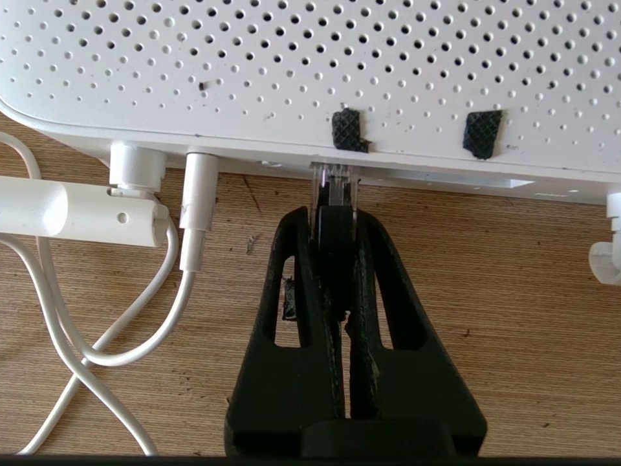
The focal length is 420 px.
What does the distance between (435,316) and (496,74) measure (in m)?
0.083

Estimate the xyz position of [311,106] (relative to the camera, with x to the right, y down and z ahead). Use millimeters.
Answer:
(0, -32, 110)

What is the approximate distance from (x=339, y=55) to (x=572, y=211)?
10.8cm

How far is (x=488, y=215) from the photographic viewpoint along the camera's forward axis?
157 mm

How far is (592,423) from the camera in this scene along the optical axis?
6.12 inches

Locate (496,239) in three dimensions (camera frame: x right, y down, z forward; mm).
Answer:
(68, 3, 157)

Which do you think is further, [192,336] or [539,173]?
[192,336]

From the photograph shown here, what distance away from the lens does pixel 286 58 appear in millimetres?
109

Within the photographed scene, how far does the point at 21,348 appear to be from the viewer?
14.4 cm

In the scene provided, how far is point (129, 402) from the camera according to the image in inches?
5.72

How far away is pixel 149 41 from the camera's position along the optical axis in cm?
10.7

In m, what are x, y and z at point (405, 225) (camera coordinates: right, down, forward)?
(0.034, -0.002, 0.155)

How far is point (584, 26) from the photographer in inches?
4.55

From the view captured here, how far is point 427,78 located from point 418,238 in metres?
0.061

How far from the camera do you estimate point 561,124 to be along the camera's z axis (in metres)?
0.115

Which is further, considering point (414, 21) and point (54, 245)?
point (54, 245)

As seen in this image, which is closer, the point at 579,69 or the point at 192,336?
the point at 579,69

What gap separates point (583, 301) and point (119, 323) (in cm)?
16.7

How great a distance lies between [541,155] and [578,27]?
0.116ft

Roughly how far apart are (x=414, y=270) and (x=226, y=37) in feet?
0.322

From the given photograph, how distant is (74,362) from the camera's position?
137 mm
